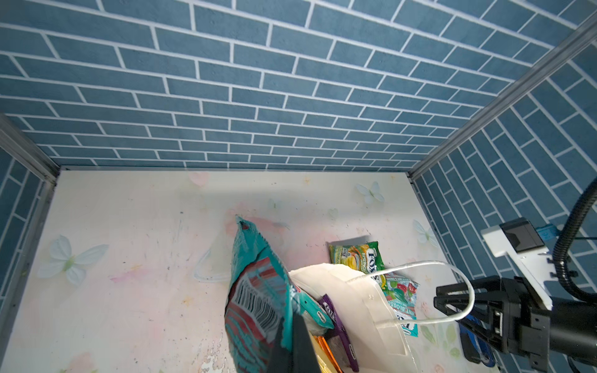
> Can you estimate how far the surface at x=333, y=260 is from the slim purple packet at x=337, y=322?
193 millimeters.
> depth of the surface at x=265, y=180
672 millimeters.
> How much farther than the slim purple packet at x=337, y=322 is the surface at x=358, y=228 from the camera?
277 millimeters.
